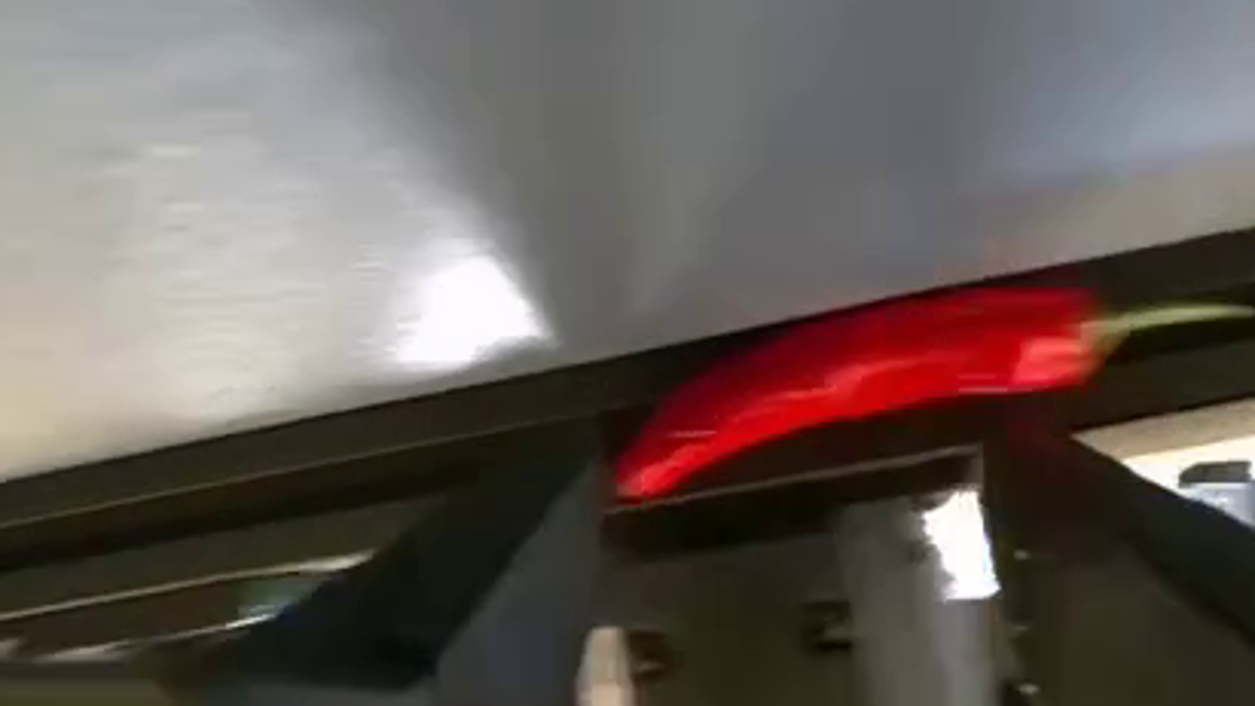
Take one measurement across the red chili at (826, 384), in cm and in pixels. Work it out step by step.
Real size ≈ 4.8 cm
Opposite edges: (638, 435), (1095, 312)
Size in pixels = √((1095 - 638)² + (435 - 312)²) = 473 px
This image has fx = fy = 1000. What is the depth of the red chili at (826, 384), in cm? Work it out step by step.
Depth = focal length × real size / size in pixels = 1000 × 4.8 / 473 = 10.1 cm
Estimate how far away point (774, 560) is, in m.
0.112
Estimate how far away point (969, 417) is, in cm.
10.7
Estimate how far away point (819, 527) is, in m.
0.113
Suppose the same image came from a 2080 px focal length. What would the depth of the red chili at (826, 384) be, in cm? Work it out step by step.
Depth = focal length × real size / size in pixels = 2080 × 4.8 / 473 = 21.1 cm
